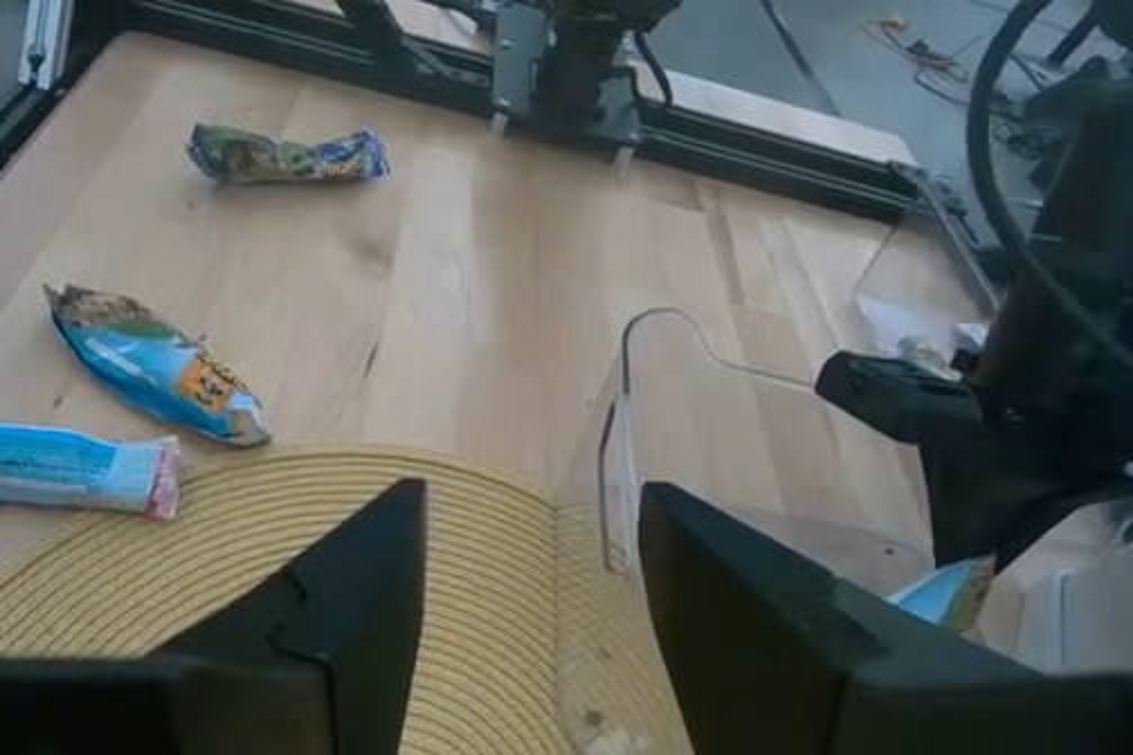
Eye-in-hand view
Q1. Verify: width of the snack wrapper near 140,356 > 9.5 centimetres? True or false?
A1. false

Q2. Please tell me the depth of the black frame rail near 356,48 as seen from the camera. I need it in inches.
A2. 22.6 inches

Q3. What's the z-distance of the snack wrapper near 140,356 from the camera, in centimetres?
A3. 33.6 centimetres

